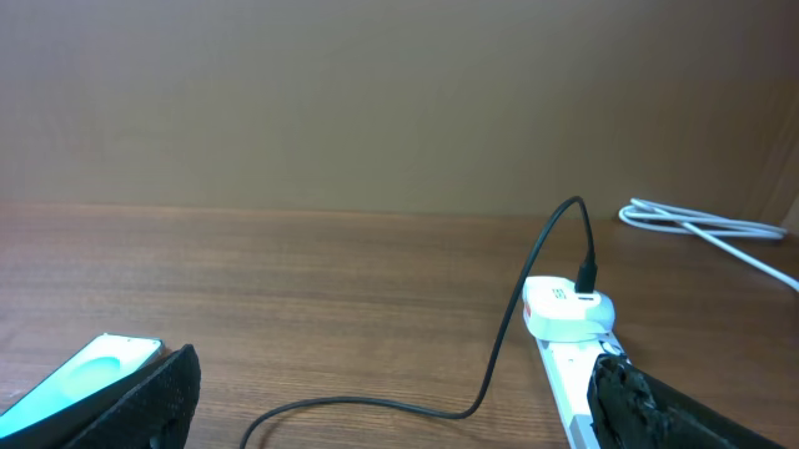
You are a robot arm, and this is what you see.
[request] Which way is the phone from the fingertips, left or right, and how far?
[reply] 0.242 meters left
[request] Measure the sideways offset of the white adapter at (569, 317) from the jaws.
[reply] 0.141 meters right
[request] What is the projected distance from the fingertips to the phone along the approach direction?
[reply] 0.193 meters
[request] how far do I still have to push forward to be even with the white adapter at (569, 317)
[reply] 0.197 meters
